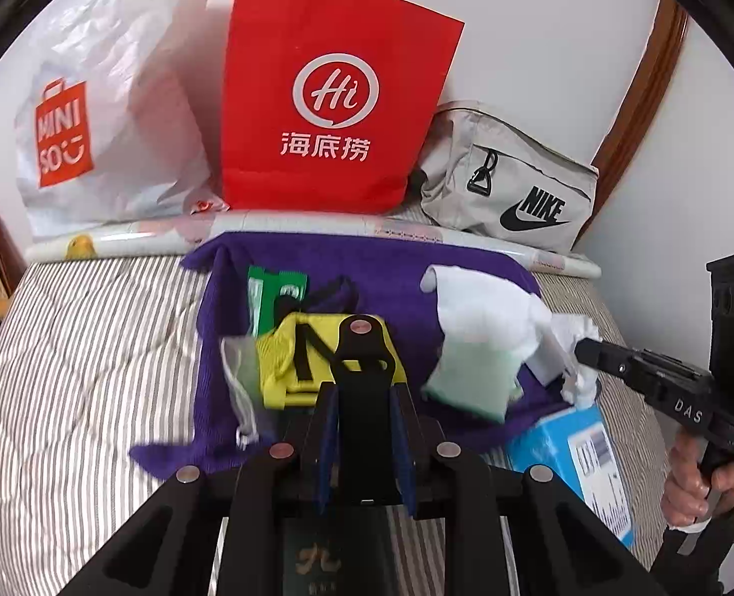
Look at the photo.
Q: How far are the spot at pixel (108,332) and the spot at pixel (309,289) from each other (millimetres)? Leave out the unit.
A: 198
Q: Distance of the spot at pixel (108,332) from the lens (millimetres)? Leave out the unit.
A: 200
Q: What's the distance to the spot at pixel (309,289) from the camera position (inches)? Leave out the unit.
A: 11.2
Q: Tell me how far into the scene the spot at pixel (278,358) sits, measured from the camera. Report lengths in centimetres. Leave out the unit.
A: 18.9
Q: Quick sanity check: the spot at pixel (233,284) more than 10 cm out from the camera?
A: yes
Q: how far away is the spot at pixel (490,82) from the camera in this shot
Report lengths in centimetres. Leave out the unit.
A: 36.9
